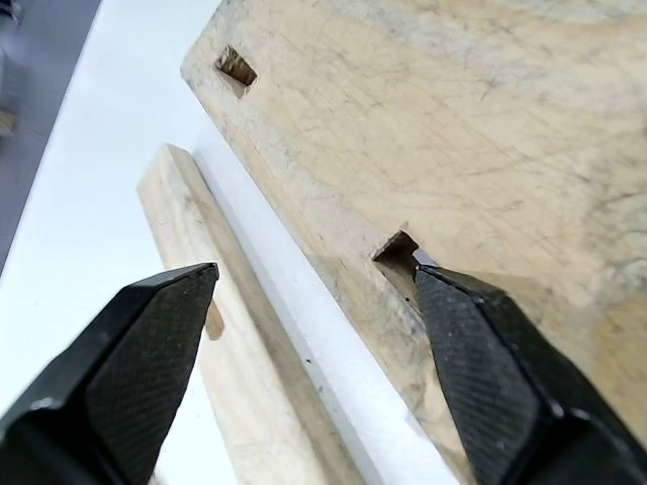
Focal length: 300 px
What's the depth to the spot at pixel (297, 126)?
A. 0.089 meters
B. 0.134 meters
B
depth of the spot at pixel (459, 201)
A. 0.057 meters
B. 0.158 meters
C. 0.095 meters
C
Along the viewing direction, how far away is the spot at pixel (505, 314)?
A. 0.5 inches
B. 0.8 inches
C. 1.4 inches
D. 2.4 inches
D
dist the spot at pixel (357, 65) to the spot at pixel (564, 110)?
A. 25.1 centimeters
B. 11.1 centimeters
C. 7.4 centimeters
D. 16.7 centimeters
C
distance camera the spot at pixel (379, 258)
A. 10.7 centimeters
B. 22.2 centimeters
A
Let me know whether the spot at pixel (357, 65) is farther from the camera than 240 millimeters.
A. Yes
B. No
B
